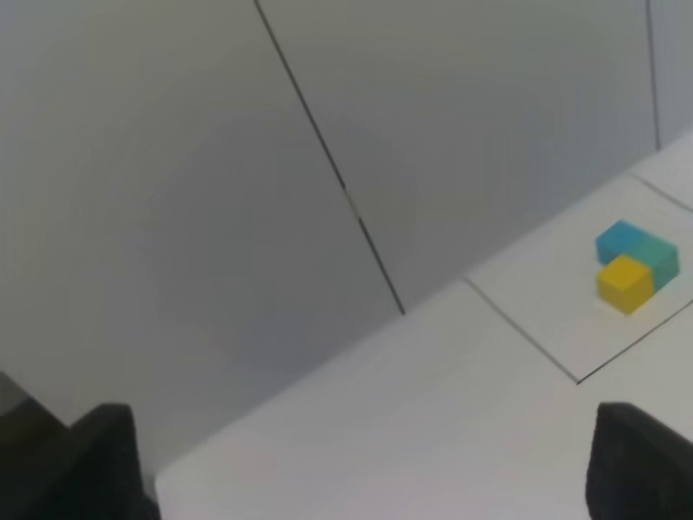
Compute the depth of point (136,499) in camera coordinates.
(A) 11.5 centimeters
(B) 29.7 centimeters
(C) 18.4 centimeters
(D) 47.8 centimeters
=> A
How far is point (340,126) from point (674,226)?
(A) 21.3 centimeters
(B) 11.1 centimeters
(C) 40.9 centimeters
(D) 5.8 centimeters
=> C
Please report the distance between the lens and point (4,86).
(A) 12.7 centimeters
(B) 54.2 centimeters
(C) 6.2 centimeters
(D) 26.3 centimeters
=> B
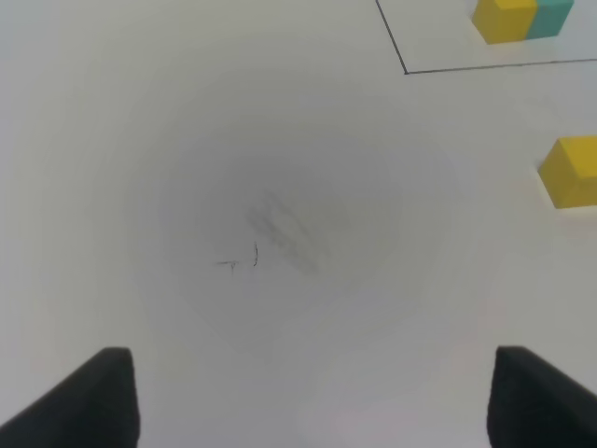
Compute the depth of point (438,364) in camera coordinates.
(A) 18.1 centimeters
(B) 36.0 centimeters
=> B
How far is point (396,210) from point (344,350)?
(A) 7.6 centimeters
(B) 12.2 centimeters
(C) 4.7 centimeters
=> B
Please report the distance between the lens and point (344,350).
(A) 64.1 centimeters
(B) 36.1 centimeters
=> B
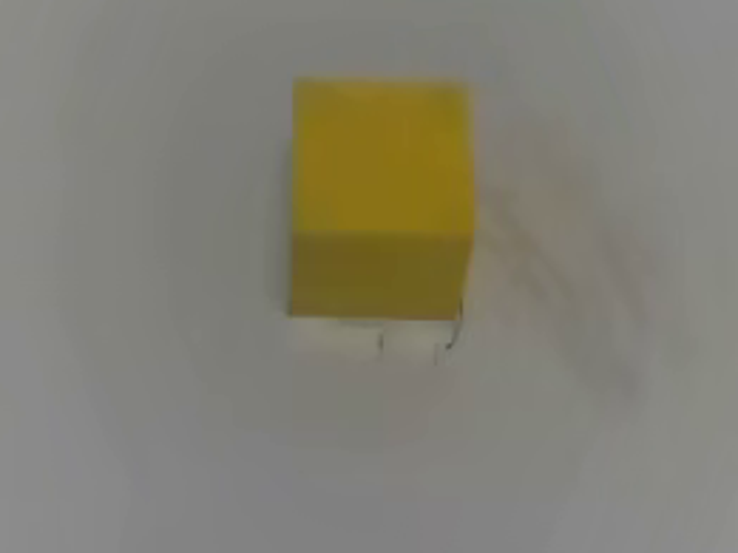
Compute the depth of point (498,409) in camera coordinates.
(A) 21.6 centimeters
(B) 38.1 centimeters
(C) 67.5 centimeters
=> B
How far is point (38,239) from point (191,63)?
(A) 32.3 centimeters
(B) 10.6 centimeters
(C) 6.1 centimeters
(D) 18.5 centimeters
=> C
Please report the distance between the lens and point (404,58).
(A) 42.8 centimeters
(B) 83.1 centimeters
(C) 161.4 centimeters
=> A
